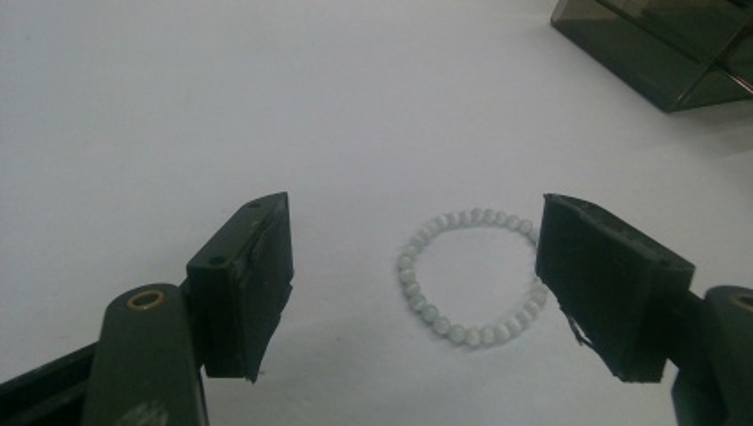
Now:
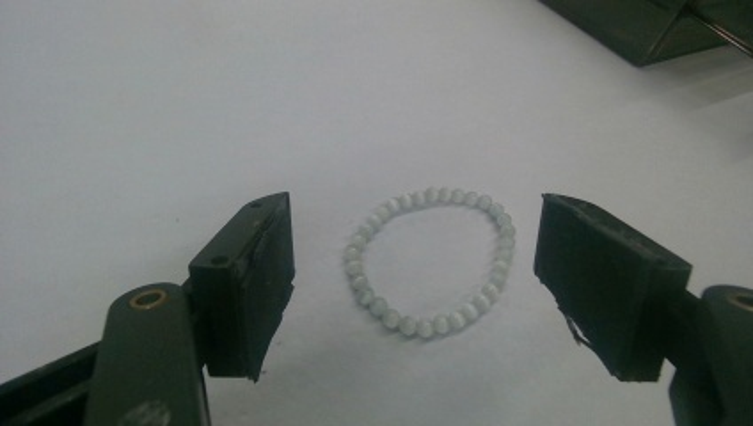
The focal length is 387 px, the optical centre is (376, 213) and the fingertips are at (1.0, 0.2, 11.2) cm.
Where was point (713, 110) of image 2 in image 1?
[736, 160]
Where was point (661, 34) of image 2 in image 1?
[691, 84]
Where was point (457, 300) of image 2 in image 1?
[501, 314]
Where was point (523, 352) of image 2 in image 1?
[561, 367]
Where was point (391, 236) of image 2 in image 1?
[440, 250]
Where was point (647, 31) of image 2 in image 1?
[676, 80]
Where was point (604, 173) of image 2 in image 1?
[634, 209]
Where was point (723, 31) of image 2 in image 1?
[751, 86]
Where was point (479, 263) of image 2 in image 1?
[520, 281]
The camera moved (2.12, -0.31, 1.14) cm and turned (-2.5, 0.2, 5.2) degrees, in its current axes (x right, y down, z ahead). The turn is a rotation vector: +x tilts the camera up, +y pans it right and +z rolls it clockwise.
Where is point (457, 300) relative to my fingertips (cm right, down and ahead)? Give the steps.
Same point in image 1: (501, 314)
Lens distortion: small
With the camera's turn undone = (501, 314) rotated by (2.5, -0.2, -5.2) degrees = (506, 285)
Parallax in x = 506 - 457 = 49 px
Pixels from centre = 506 - 376 = 130 px
Depth = (focal length * move right - pixels from centre * move ahead) / parallax = (387 * 2.12 - 130 * 1.14) / 49 = (820.44 - 148.2) / 49 = 672.24 / 49 = 13.7 cm
Right of the camera = (x - centre x) * depth / focal length = (457 - 376) * 13.7 / 387 = 2.9 cm
Down from the camera = (y - centre y) * depth / focal length = (300 - 213) * 13.7 / 387 = 3.1 cm
From the fingertips = (right, down, depth) - fingertips = (2.9, 3.1, 13.7) - (1.0, 0.2, 11.2) = (1.9, 2.9, 2.5) cm
Between the fingers? no
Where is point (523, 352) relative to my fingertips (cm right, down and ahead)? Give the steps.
Same point in image 1: (561, 367)
Lens distortion: small
With the camera's turn undone = (561, 367) rotated by (2.5, -0.2, -5.2) degrees = (569, 331)
Parallax in x = 569 - 523 = 46 px
Pixels from centre = 569 - 376 = 193 px
Depth = (focal length * move right - pixels from centre * move ahead) / parallax = (387 * 2.12 - 193 * 1.14) / 46 = (820.44 - 220.02) / 46 = 600.42 / 46 = 13.1 cm
Right of the camera = (x - centre x) * depth / focal length = (523 - 376) * 13.1 / 387 = 5.0 cm
Down from the camera = (y - centre y) * depth / focal length = (352 - 213) * 13.1 / 387 = 4.7 cm
From the fingertips = (right, down, depth) - fingertips = (5.0, 4.7, 13.1) - (1.0, 0.2, 11.2) = (4.0, 4.5, 1.9) cm
Between the fingers? no
